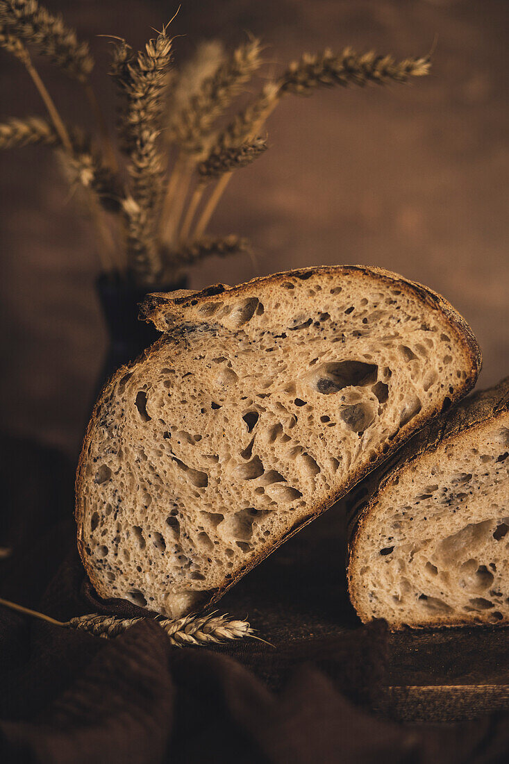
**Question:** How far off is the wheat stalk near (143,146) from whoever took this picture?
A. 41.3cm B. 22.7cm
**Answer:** A

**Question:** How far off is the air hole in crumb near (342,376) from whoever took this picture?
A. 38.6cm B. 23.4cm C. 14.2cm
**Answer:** A

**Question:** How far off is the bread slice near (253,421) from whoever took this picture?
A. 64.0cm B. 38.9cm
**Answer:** B

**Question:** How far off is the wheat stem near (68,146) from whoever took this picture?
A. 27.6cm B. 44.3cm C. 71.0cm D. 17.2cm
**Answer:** B

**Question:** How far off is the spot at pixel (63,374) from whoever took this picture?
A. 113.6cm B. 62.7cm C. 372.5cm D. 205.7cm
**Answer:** B

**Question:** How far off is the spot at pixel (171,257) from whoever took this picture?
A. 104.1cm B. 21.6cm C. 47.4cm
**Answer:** C

